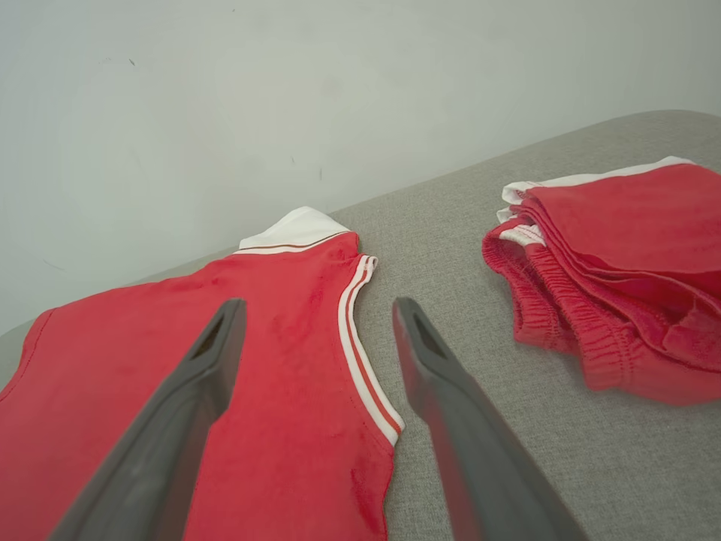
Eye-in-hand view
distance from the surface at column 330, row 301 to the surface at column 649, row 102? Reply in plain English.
Approximately 55.0cm.

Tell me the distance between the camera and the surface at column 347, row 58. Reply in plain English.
47.7cm.

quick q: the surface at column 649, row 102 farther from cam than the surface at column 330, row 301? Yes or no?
Yes.

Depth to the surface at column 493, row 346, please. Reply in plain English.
That's 22.2cm.

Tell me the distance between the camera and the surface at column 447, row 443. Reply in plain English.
It's roughly 7.2cm from the lens.

